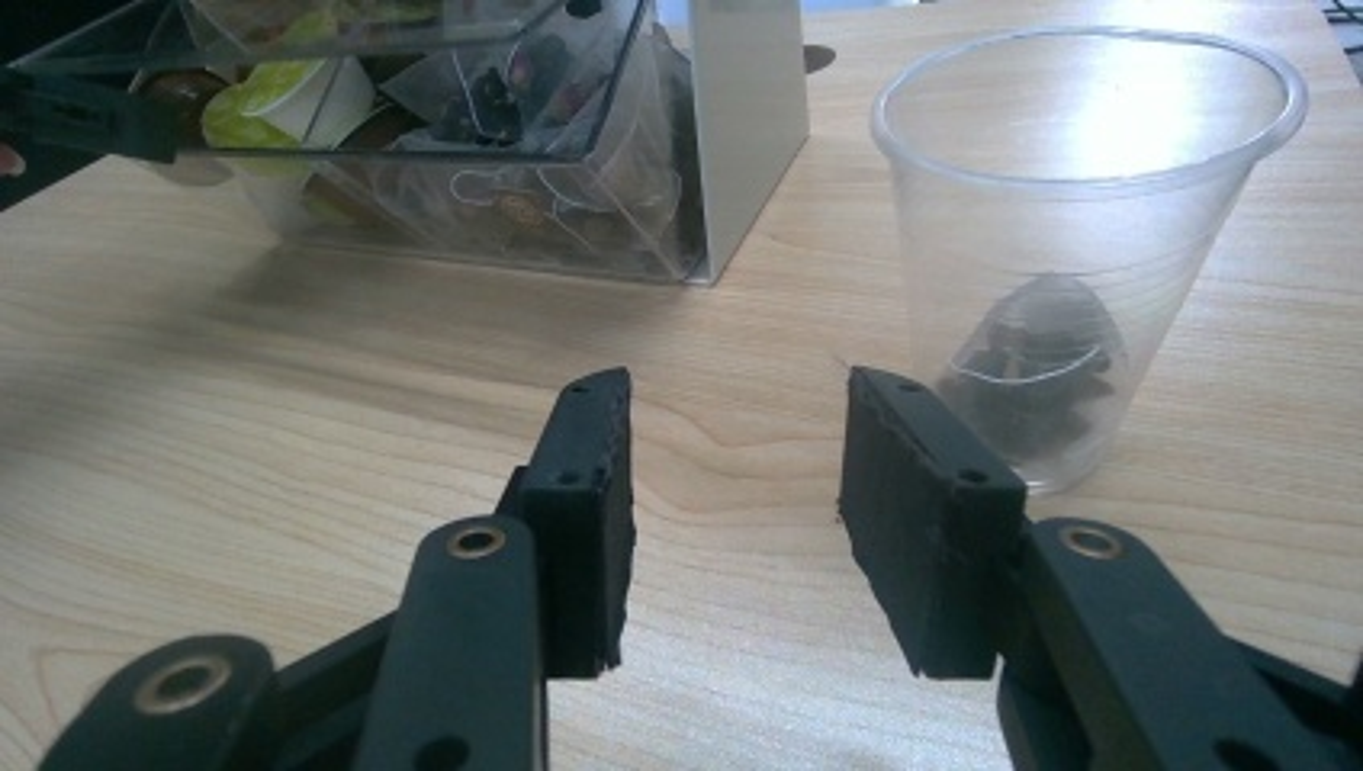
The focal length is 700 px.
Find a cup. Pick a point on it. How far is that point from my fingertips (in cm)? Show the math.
Where the fingertips would meet: at (735, 425), depth ≈ 11.2 cm
Cup: at (1075, 136), depth ≈ 16.1 cm
Ahead = object depth - fingertip depth = 16.1 - 11.2 = 4.9 cm
Right of the fingertips ≈ 8.3 cm
Down from the fingertips ≈ -6.4 cm
Straight-line distance = √(ahead² + right² + down²) = √(4.9² + 8.3² + (-6.4)²) = 11.6 cm
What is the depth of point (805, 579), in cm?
17.4
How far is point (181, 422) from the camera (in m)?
0.276
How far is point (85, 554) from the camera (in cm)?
23.2
